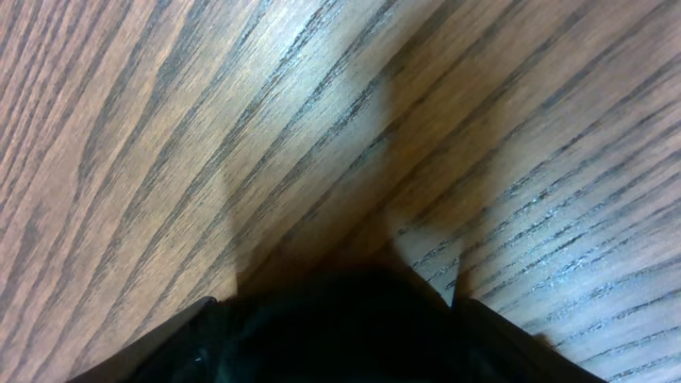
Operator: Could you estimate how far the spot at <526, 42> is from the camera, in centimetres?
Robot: around 7.1 cm
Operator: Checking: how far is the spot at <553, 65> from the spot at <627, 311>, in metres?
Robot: around 0.067 m
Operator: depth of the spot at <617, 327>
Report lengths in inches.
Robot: around 3.6 in
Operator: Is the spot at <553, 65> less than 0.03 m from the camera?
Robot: no
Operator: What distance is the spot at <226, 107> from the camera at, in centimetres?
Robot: around 8.9 cm
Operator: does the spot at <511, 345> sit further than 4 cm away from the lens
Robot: yes
